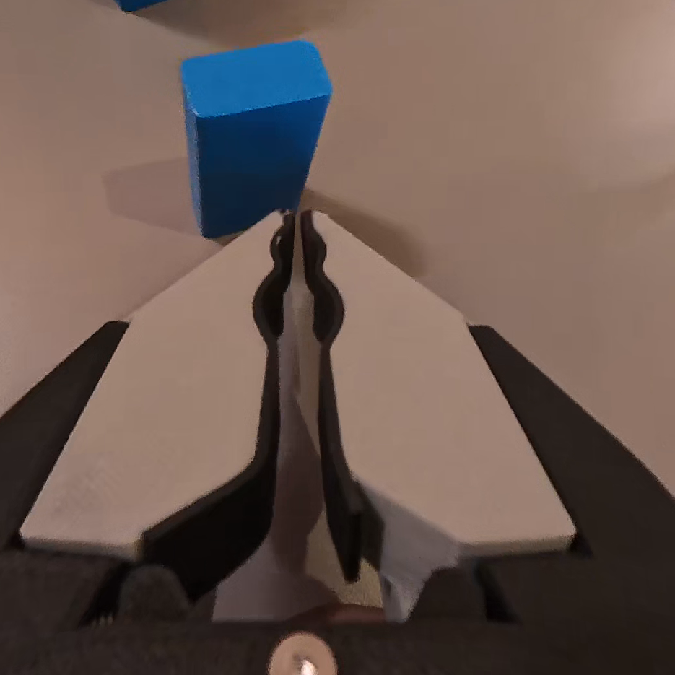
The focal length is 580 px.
What is the depth value of point [0, 440]? Use inches. -> 2.9 in
How far off is point [582, 403] from whoever took this picture? Use inches. -> 6.9 in
Which one's nearer, point [40, 490] or point [338, 36]? -> Point [40, 490]
what's the real distance point [479, 506] to point [40, 490]
Use inches. -> 2.0 in
If I'm looking through this camera, how far away is point [391, 461]? Use inches. -> 3.0 in
Camera-to-point [479, 506] range? Use inches. -> 2.8 in
What's the range from the camera to point [414, 69]? Use inches. -> 7.7 in
For the log: distance between point [414, 69] and point [582, 403]? Use inches. -> 4.8 in
